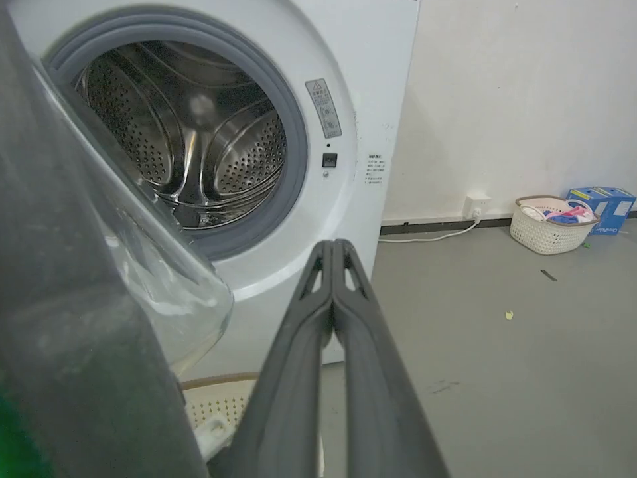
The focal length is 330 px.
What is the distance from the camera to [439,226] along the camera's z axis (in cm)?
127.0

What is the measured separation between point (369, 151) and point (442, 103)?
0.70 meters

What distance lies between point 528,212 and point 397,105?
40.83 inches

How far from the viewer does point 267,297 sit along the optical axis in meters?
0.56

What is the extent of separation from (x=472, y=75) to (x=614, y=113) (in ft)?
2.28

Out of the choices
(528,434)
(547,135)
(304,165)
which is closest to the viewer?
(304,165)

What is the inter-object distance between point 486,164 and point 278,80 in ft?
3.37

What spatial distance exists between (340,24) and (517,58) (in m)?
0.92

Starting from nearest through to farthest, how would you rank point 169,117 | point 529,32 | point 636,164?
point 169,117 < point 529,32 < point 636,164

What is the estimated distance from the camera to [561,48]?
97.2 cm

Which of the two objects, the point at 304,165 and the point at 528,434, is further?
the point at 528,434

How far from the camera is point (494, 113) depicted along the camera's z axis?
1.06 m

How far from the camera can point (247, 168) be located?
813 mm

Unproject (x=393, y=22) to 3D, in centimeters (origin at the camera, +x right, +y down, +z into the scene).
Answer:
(9.2, -26.7, 38.3)

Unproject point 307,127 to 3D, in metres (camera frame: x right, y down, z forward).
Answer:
(-0.015, -0.155, 0.449)

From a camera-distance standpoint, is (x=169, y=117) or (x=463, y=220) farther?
(x=463, y=220)

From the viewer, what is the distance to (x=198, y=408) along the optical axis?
54.1 cm

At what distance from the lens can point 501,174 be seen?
1.21 m

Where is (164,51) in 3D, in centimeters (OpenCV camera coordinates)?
(-30.7, -37.5, 65.1)

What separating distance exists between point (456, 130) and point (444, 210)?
12.42 inches

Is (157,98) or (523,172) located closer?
(157,98)

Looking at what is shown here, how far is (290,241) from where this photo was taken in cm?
53.8

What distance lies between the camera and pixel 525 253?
1.19 metres
